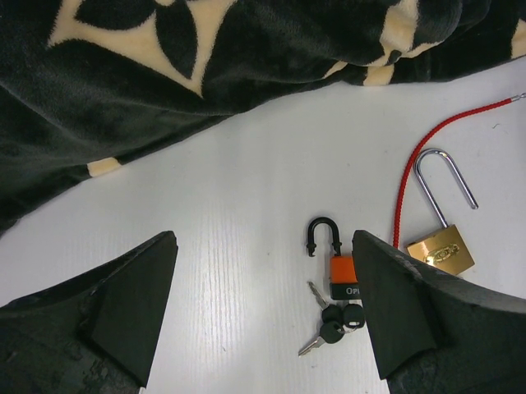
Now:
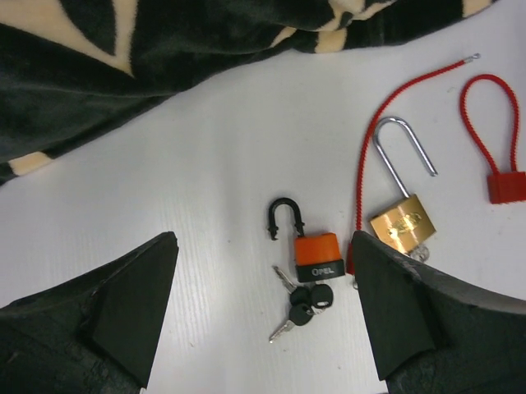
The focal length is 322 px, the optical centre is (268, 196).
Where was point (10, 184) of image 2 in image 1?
[83, 184]
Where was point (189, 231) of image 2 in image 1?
[232, 241]
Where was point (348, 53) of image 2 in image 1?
[394, 87]
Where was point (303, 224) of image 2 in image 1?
[340, 244]
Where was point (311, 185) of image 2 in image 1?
[350, 207]
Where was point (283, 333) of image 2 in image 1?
[313, 349]
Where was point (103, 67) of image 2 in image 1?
[180, 88]
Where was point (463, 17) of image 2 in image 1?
[512, 58]
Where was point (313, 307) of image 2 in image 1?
[344, 326]
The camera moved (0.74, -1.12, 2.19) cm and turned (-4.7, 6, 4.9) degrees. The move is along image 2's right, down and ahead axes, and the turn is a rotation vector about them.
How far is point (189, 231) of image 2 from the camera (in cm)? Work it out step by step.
Match in image 1: (232, 241)
Lens distortion: small
Corrected for the turn = (232, 241) rotated by (4.7, -6, -4.9) degrees = (201, 219)
Disparity in x = 201 − 189 = 12 px
Pixels from centre = 201 − 268 = -67 px
Depth = (focal length × move right − pixels from centre × move ahead) / disparity = (322 × 0.74 − (-67) × 2.19) / 12 = (238.28 − (-146.73)) / 12 = 385.01 / 12 = 32.1 cm
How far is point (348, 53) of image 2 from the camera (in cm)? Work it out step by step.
Match in image 1: (394, 87)
Lens distortion: small
Corrected for the turn = (394, 87) rotated by (4.7, -6, -4.9) degrees = (349, 52)
Disparity in x = 349 − 348 = 1 px, too small to triangulate
Depth ≈ 33.1 cm
